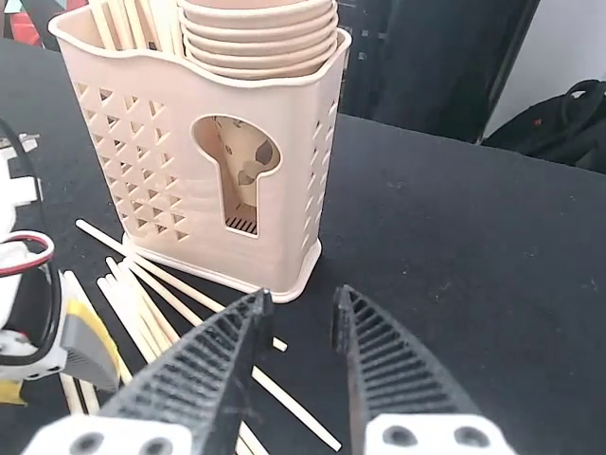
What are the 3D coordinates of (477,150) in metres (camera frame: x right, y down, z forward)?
(0.186, -0.073, 0.445)

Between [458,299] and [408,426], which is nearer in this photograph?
[408,426]

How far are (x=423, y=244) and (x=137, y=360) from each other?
224 mm

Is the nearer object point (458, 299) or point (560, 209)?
point (458, 299)

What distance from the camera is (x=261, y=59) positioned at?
0.187 m

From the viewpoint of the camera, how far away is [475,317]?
0.292 metres

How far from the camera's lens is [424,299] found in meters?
0.301

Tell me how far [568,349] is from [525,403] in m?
0.056

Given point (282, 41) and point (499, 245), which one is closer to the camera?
point (282, 41)

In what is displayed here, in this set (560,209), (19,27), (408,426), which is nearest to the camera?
(408,426)

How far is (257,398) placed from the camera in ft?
0.802

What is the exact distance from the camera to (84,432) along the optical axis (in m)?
0.074

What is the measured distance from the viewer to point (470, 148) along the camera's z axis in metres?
0.447

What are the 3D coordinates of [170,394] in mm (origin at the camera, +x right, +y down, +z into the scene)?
(-26, 36, 89)

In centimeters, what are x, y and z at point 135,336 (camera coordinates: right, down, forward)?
(-9.9, 7.0, 26.4)

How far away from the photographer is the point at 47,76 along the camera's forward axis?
49.8 cm

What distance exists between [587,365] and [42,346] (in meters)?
0.305

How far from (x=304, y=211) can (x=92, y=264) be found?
0.534 feet

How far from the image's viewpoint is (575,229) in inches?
14.24

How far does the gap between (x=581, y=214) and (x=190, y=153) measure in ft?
1.114

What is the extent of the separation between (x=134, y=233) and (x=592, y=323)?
321mm

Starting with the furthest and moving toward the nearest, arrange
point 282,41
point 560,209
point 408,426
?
point 560,209 > point 282,41 > point 408,426

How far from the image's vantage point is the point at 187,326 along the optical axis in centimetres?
27.2
